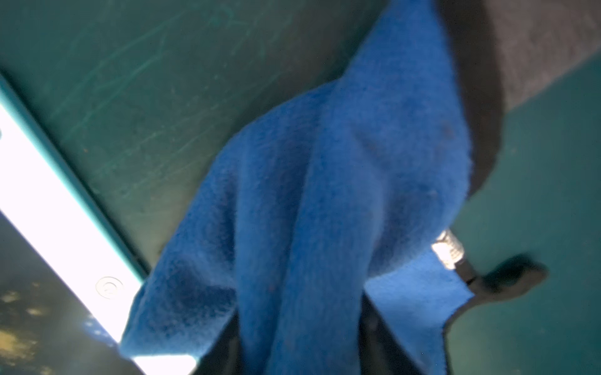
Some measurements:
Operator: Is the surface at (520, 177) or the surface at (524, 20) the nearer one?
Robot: the surface at (524, 20)
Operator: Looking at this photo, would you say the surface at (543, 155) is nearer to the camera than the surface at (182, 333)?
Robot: no
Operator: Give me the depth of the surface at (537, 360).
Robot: 6.5in
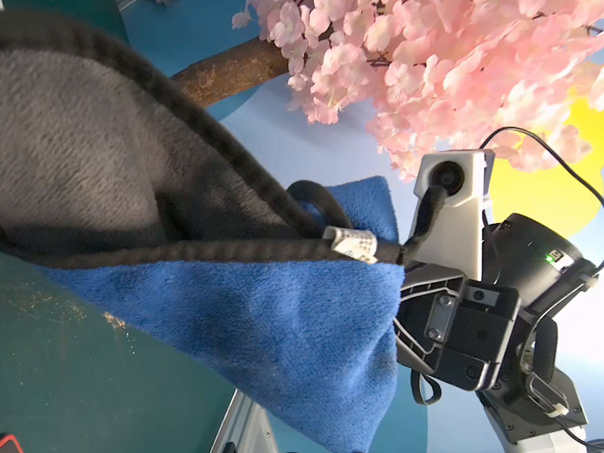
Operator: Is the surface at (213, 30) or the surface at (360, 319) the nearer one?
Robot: the surface at (360, 319)
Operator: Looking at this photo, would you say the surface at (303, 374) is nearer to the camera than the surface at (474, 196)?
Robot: yes
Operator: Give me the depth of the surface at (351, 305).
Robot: 5.8in
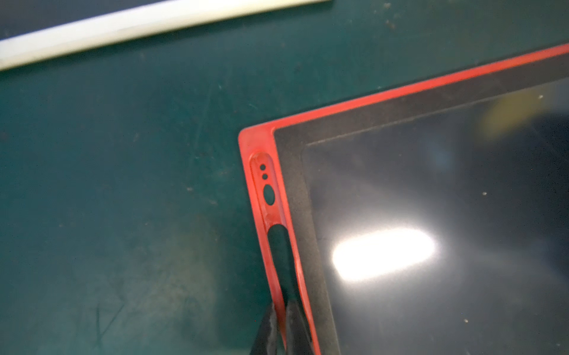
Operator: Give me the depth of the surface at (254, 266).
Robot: 3.6in
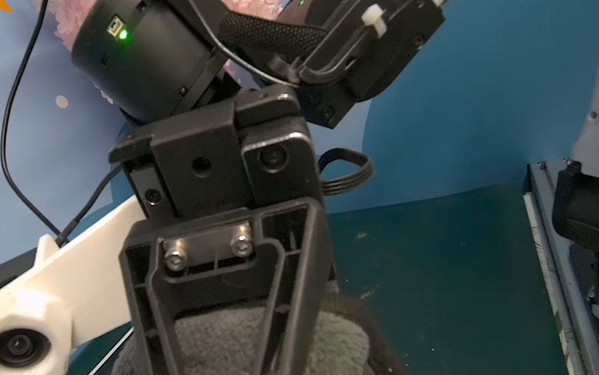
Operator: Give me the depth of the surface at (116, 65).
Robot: 5.4in
